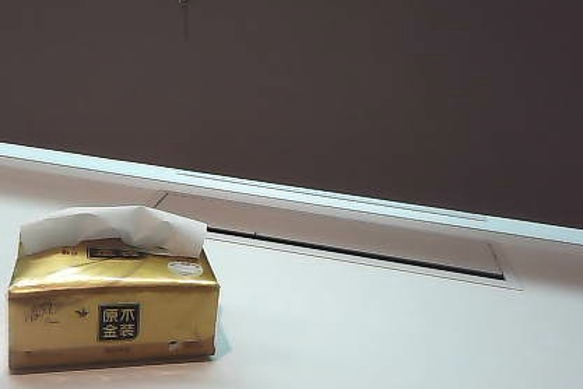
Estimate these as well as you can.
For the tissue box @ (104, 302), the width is 8.5 cm.
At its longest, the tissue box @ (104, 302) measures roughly 13.2 cm.
